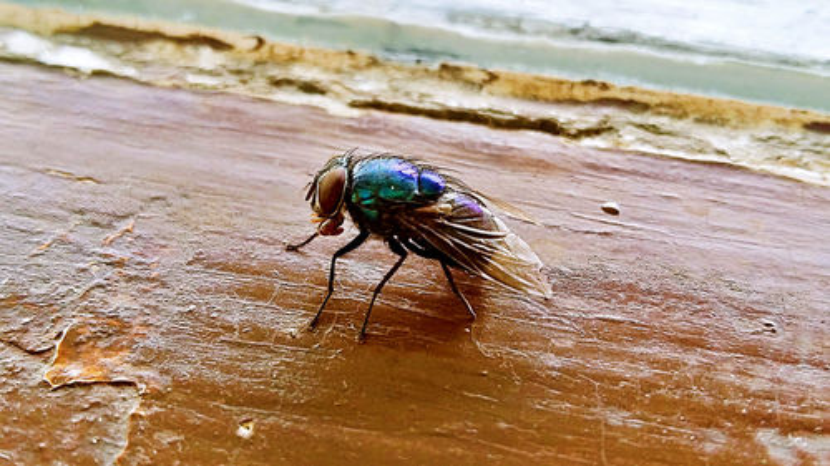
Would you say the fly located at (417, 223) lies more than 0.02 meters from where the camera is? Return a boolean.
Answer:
true
